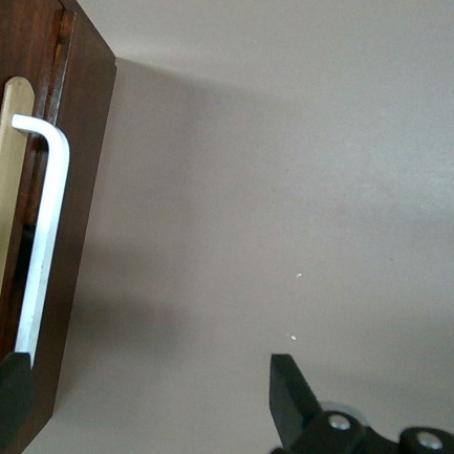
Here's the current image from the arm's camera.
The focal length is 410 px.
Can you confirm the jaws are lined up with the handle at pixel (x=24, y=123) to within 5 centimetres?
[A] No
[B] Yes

A

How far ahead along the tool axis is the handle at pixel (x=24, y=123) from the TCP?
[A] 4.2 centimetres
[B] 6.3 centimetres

B

